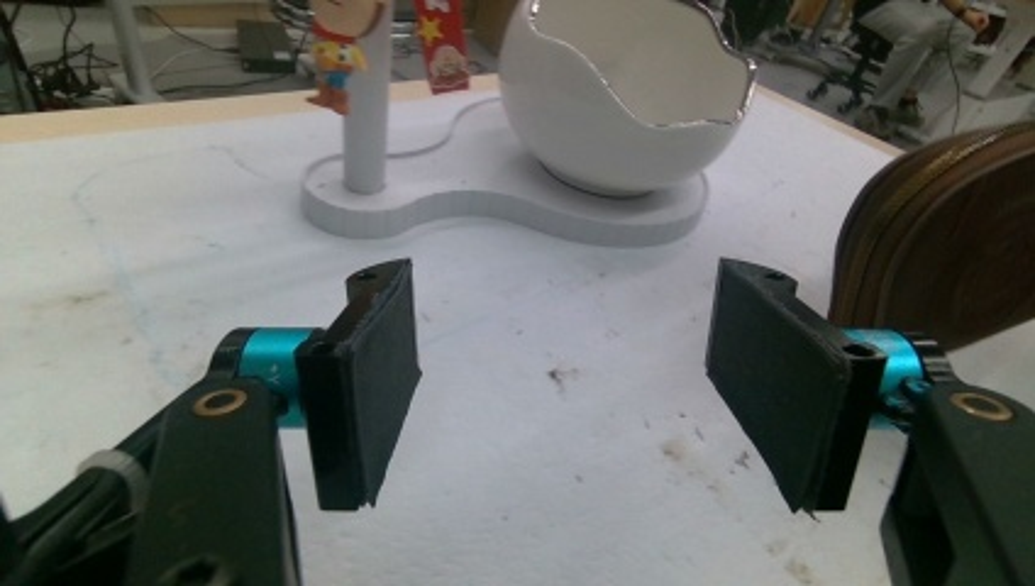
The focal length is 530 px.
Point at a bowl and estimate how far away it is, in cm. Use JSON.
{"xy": [628, 84], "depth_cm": 33.5}
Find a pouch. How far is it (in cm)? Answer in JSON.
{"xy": [948, 240], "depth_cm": 19.2}
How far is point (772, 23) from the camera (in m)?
3.58
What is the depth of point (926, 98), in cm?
279.7
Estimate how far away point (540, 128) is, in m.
0.27
